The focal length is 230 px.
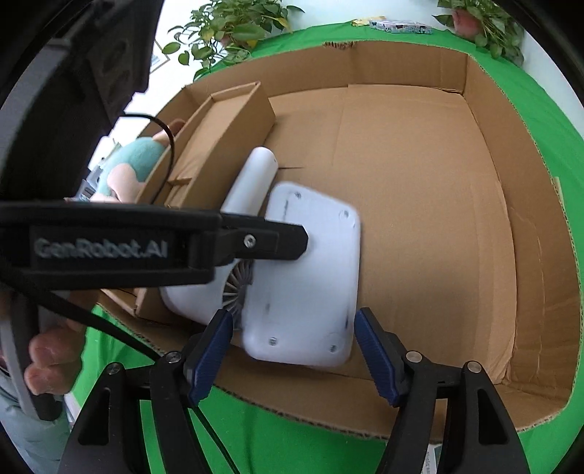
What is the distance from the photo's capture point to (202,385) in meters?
0.068

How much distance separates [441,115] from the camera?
0.631ft

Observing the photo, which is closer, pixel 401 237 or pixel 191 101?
pixel 401 237

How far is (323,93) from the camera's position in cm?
26.7

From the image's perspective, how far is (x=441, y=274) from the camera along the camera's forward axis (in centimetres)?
13.9

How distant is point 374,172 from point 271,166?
0.317 feet

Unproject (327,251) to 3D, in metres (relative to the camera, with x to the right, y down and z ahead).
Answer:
(0.024, 0.001, 0.144)

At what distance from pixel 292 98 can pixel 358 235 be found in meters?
0.255

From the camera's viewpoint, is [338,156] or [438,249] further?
[338,156]

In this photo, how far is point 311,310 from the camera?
0.126 m

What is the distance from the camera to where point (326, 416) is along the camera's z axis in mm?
79

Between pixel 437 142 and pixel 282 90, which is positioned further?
pixel 282 90

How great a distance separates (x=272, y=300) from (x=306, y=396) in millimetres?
57

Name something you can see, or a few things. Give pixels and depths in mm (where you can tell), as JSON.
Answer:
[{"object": "plush toy", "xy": [134, 168], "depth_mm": 197}, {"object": "cardboard inner tray", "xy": [218, 138]}, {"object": "big cardboard box", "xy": [419, 204], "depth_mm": 165}, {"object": "white curved handheld fan", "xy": [248, 189], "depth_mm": 180}]

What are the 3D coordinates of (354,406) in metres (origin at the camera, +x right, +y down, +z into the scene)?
(0.032, 0.078, 0.089)

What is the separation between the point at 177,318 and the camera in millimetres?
157

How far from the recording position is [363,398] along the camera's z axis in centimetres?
9.8

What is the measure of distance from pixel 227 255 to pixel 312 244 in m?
0.064
